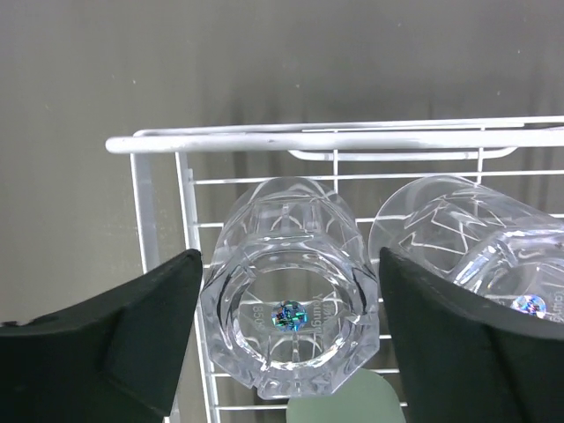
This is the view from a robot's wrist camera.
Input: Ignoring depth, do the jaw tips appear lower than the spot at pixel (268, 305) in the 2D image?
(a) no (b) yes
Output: a
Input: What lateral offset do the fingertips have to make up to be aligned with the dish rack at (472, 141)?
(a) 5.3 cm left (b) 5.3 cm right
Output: b
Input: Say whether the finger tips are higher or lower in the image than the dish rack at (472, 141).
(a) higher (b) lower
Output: b
